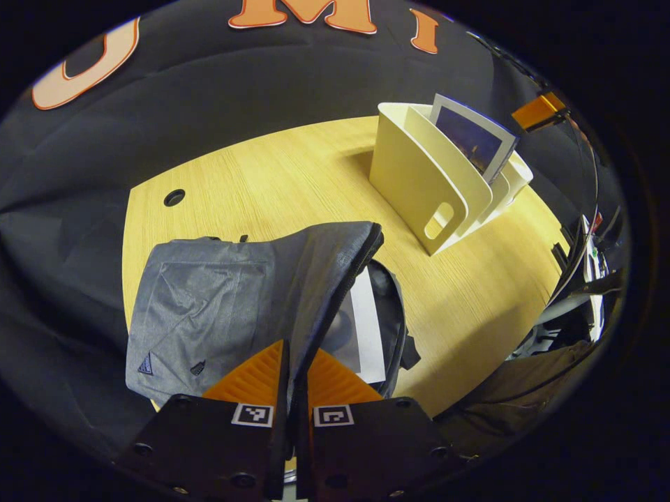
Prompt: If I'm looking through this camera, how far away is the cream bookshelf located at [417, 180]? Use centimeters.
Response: 33.1 cm

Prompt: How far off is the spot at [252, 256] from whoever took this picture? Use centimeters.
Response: 30.5 cm

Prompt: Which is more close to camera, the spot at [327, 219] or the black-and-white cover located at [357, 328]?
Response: the black-and-white cover located at [357, 328]

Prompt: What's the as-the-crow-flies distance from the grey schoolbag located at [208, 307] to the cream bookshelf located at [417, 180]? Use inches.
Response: 15.0 in

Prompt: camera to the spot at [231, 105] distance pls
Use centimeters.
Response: 36.9 cm

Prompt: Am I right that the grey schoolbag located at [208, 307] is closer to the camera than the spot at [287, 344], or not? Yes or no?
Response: no

